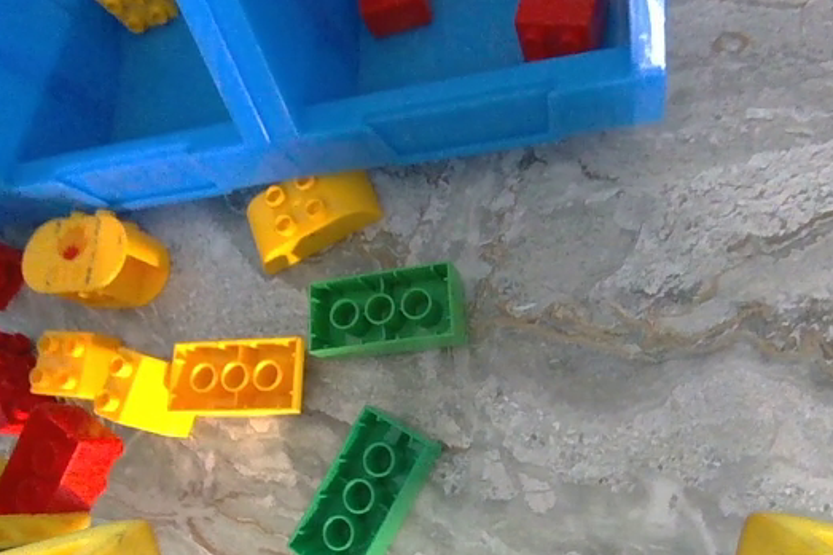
With x increasing rightward in the image, would sorting the list [the red brick located at (566,0), the yellow brick located at (305,216)] by ascending x leave it unchanged?
=> no
If the red brick located at (566,0) got shoved toward the yellow brick located at (305,216), would it move to the right from the camera's view?
=> no
